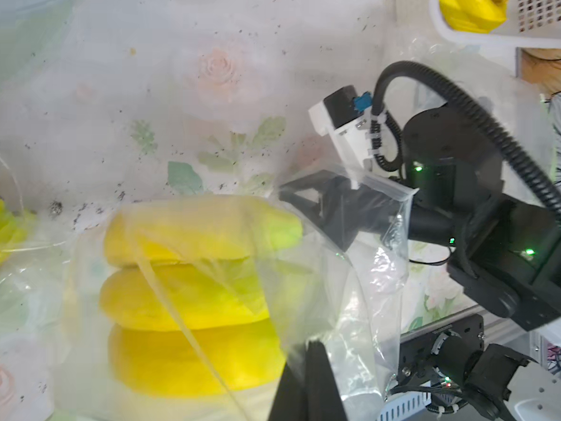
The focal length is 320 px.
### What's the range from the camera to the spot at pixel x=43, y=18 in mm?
314 mm

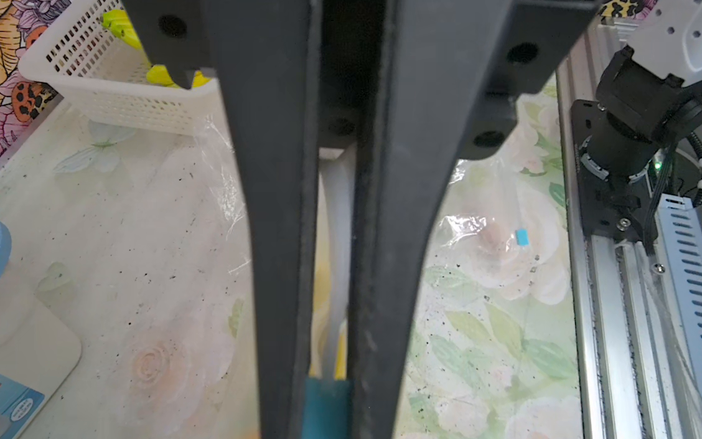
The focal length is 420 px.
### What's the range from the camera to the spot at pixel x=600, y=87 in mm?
436 mm

